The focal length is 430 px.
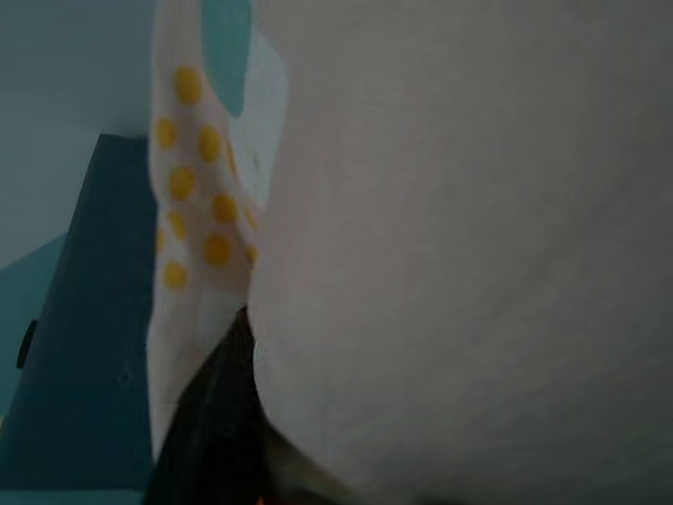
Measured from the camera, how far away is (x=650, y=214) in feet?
0.206

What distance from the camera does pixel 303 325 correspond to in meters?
0.066

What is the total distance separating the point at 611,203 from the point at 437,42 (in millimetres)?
36

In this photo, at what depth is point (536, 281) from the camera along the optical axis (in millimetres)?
68

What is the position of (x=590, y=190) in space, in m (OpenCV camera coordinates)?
(0.038, -0.008, 0.063)

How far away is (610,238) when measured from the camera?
65 mm

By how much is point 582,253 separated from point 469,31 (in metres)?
0.038

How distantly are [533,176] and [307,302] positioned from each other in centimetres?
3.9

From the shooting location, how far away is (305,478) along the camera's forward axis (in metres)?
0.072

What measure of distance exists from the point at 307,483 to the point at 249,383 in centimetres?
2.0

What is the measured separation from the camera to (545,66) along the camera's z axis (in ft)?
0.202

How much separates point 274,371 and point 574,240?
0.170 feet

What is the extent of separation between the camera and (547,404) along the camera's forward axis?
7.2cm

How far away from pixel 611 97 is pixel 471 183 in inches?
0.87

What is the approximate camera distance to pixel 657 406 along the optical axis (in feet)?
0.226

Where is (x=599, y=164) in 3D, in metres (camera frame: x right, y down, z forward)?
(0.038, -0.012, 0.062)

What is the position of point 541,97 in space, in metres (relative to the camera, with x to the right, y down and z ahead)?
(0.030, -0.022, 0.062)

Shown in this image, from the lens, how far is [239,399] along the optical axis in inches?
2.91
